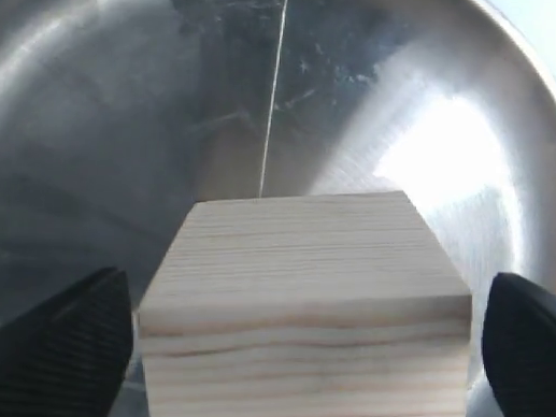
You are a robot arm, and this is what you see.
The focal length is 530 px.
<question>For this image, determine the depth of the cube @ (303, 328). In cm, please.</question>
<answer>Close to 11.0 cm.</answer>
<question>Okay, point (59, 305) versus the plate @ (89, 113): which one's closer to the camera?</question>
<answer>Point (59, 305) is in front.</answer>
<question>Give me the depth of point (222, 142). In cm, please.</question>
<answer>Around 18.9 cm.</answer>
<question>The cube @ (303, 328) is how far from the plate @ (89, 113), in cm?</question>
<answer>Just about 11.6 cm.</answer>
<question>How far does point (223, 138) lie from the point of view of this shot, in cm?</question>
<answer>Looks like 18.9 cm.</answer>
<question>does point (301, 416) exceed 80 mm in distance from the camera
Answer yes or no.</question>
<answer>Yes.</answer>
